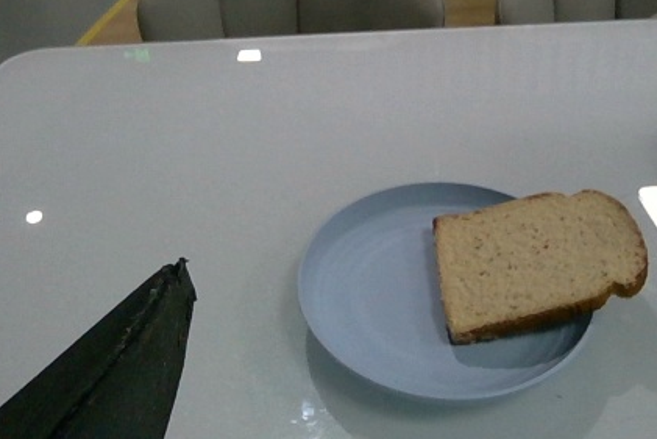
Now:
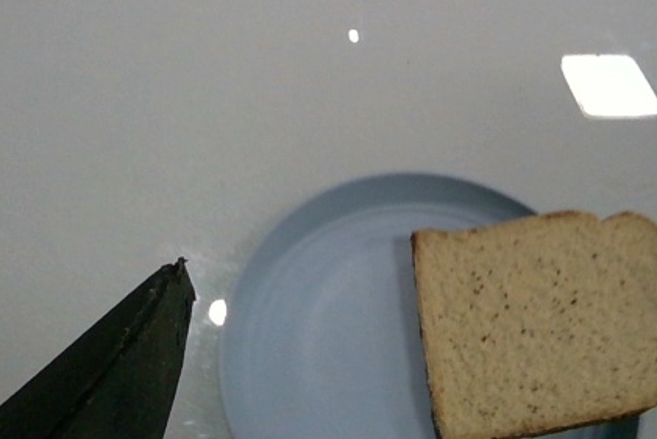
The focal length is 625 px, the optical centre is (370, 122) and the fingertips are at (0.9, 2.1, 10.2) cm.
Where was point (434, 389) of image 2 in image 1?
[445, 303]
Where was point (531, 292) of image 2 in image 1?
[516, 244]
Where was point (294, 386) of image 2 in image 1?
[349, 313]
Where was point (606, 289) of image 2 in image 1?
[569, 237]
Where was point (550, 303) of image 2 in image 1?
[529, 249]
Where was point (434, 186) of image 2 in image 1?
[453, 192]
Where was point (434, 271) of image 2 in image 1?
[448, 238]
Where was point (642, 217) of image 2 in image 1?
[597, 192]
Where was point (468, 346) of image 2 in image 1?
[471, 278]
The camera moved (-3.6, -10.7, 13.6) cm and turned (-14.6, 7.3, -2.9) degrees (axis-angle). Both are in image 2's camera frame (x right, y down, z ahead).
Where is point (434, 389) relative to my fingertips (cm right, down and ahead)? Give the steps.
Match in image 1: (445, 303)
Lens distortion: small
Without the rotation = (445, 303) rotated by (14.6, -7.3, 2.9) degrees = (358, 140)
Parallax in y = 140 - 389 = -249 px
Pixels from centre = 140 - 122 = 18 px
Depth = (focal length * move down - pixels from centre * move ahead) / parallax = (625 * (-10.7) - 18 * 13.6) / (-249) = (-6687.5 - 244.8) / (-249) = -6932.3 / (-249) = 27.8 cm
Right of the camera = (x - centre x) * depth / focal length = (434 - 370) * 27.8 / 625 = 2.8 cm
Down from the camera = (y - centre y) * depth / focal length = (389 - 122) * 27.8 / 625 = 11.9 cm
From the fingertips = (right, down, depth) - fingertips = (2.8, 11.9, 27.8) - (0.9, 2.1, 10.2) = (1.9, 9.8, 17.6) cm
Between the fingers? no
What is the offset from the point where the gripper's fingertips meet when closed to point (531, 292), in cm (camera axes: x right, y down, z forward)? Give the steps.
Match in image 1: (516, 244)
Lens distortion: small
Without the rotation = (516, 244) rotated by (14.6, -7.3, 2.9) degrees = (430, 87)
Parallax in y = 87 - 292 = -205 px
Pixels from centre = 87 - 122 = -35 px
Depth = (focal length * move down - pixels from centre * move ahead) / parallax = (625 * (-10.7) - (-35) * 13.6) / (-205) = (-6687.5 - (-476)) / (-205) = -6211.5 / (-205) = 30.3 cm
Right of the camera = (x - centre x) * depth / focal length = (531 - 370) * 30.3 / 625 = 7.8 cm
Down from the camera = (y - centre y) * depth / focal length = (292 - 122) * 30.3 / 625 = 8.2 cm
From the fingertips = (right, down, depth) - fingertips = (7.8, 8.2, 30.3) - (0.9, 2.1, 10.2) = (6.9, 6.1, 20.1) cm
Between the fingers? no
